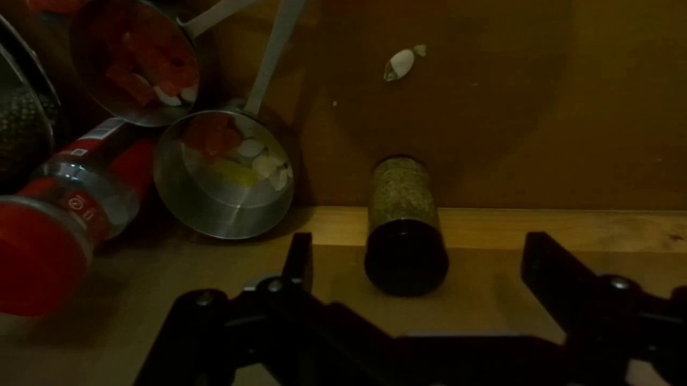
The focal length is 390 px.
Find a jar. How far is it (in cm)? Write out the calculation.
Pixel: (404, 221)
Opposite edges: (368, 226), (439, 226)
Size in pixels = 439 − 368 = 71 px
Actual size ≈ 4.1 cm
Distance = focal length × actual size ÷ size in pixels = 390 × 4.1 ÷ 71 = 22.5 cm
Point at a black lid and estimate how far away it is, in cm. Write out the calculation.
Pixel: (406, 259)
Opposite edges: (367, 253), (448, 263)
Size in pixels = √((448 − 367)² + (263 − 253)²) = 82 px
Actual size ≈ 4.7 cm
Distance = focal length × actual size ÷ size in pixels = 390 × 4.7 ÷ 82 = 22.4 cm
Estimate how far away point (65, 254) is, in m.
0.184
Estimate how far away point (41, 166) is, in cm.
21.1
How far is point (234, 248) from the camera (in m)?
0.269
